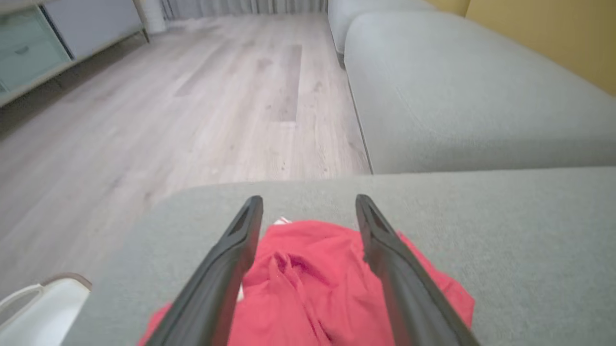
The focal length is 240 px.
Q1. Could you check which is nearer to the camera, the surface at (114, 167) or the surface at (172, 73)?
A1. the surface at (114, 167)

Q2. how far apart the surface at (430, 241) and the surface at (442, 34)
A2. around 864 mm

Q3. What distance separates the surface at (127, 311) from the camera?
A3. around 212 mm

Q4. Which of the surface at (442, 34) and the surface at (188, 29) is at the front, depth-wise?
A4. the surface at (442, 34)

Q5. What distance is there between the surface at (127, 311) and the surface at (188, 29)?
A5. around 3004 mm

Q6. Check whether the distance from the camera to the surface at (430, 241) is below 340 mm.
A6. yes

